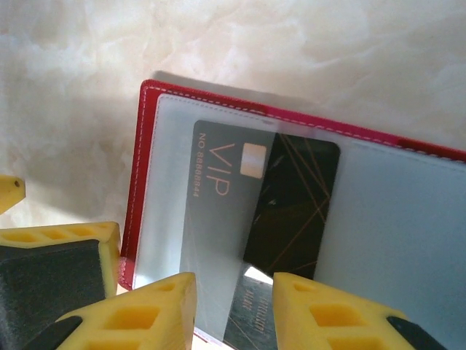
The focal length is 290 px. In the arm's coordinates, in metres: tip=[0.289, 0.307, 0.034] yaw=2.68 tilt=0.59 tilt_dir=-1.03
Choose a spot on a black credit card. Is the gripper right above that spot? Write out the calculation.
Black credit card: pixel (291, 197)
Spot straight below the gripper: (256, 266)
Error right in the picture ≈ 0.013 m
Error up in the picture ≈ 0.028 m
Picture right, in the arm's axes = (cos(yaw), sin(yaw)) = (cos(2.68), sin(2.68)) = (-0.895, 0.445)
Picture up, in the arm's axes = (-sin(yaw), cos(yaw)) = (-0.445, -0.895)
Move = error right · picture right + error up · picture up = 0.013 · (-0.895, 0.445) + 0.028 · (-0.445, -0.895) = (-0.024, -0.019) m
Goal = tip + move = (0.289, 0.307) + (-0.024, -0.019) = (0.265, 0.288) m
Distance to move = √((-0.024)² + (-0.019)²) = 0.031 m
Lined up (within 0.02 m)? 0.031 ≥ 0.02, so no
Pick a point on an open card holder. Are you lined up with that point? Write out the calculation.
Open card holder: pixel (137, 183)
Spot straight below the gripper: (256, 266)
Error right in the picture ≈ -0.060 m
Error up in the picture ≈ 0.027 m
Picture right, in the arm's axes = (cos(yaw), sin(yaw)) = (cos(2.68), sin(2.68)) = (-0.895, 0.445)
Picture up, in the arm's axes = (-sin(yaw), cos(yaw)) = (-0.445, -0.895)
Move = error right · picture right + error up · picture up = -0.060 · (-0.895, 0.445) + 0.027 · (-0.445, -0.895) = (0.042, -0.051) m
Goal = tip + move = (0.289, 0.307) + (0.042, -0.051) = (0.331, 0.256) m
Distance to move = √(0.042² + (-0.051)²) = 0.066 m
Lined up (within 0.02 m)? 0.066 ≥ 0.02, so no
